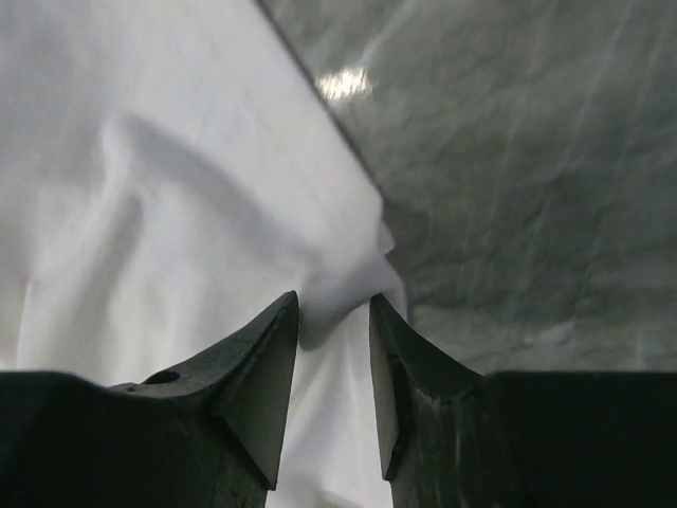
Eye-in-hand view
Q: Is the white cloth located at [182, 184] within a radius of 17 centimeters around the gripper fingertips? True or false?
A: True
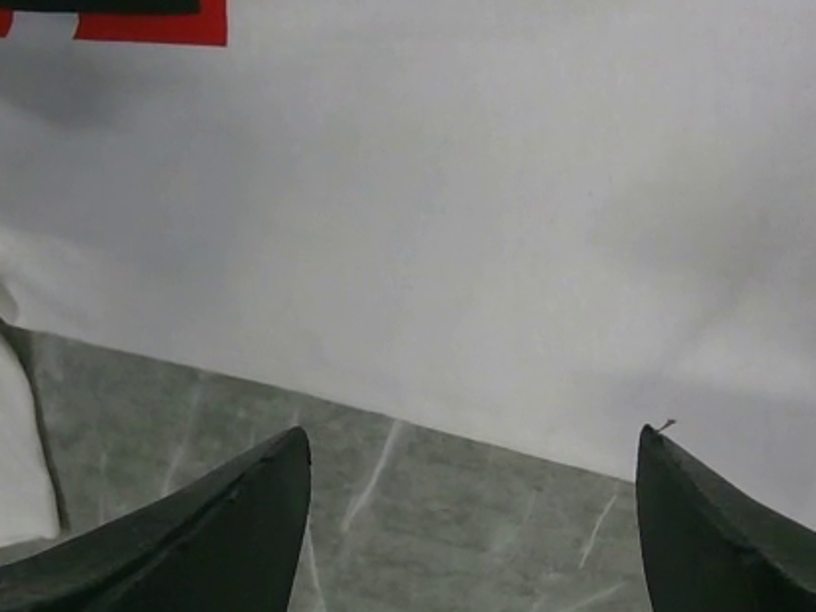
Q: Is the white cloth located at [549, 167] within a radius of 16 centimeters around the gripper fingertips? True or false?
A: True
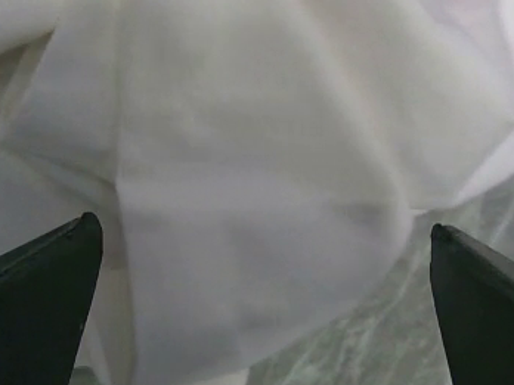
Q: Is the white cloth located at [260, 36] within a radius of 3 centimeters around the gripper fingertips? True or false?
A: False
